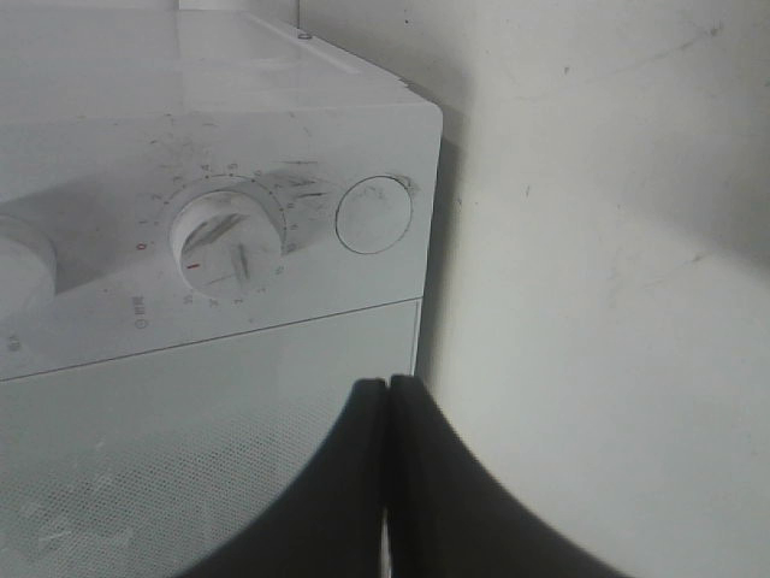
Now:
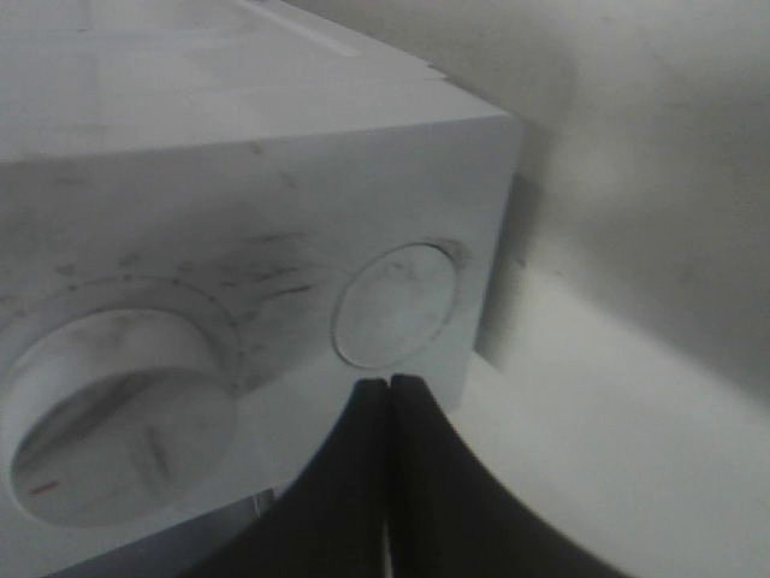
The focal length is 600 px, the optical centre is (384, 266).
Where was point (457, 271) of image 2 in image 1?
[410, 197]
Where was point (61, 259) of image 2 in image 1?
[204, 162]
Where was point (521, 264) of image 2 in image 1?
[459, 201]
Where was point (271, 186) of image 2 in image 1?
[301, 134]
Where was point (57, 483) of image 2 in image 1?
[198, 265]
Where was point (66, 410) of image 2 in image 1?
[205, 226]
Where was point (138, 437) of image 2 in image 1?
[235, 248]
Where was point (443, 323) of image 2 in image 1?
[404, 230]
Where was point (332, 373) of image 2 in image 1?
[336, 251]
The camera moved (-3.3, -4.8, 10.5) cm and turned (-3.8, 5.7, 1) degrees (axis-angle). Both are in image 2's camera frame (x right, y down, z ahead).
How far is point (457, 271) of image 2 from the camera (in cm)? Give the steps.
Match in image 1: (410, 197)
Lens distortion: small
Without the rotation = (410, 197) rotated by (3.8, -5.7, -1) degrees = (349, 156)
Shift in y = 156 - 271 = -115 px
Pixels from centre = 156 - 266 = -110 px
Depth = (focal length · move down - pixels from centre · move ahead) / shift = (600 · (-4.8) - (-110) · 10.5) / (-115) = (-2880 - (-1155)) / (-115) = -1725 / (-115) = 15.0 cm
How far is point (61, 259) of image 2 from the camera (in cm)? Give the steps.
Match in image 1: (204, 162)
Lens distortion: small
Without the rotation = (204, 162) rotated by (3.8, -5.7, -1) degrees = (131, 120)
Shift in y = 120 - 259 = -139 px
Pixels from centre = 120 - 266 = -146 px
Depth = (focal length · move down - pixels from centre · move ahead) / shift = (600 · (-4.8) - (-146) · 10.5) / (-139) = (-2880 - (-1533)) / (-139) = -1347 / (-139) = 9.7 cm
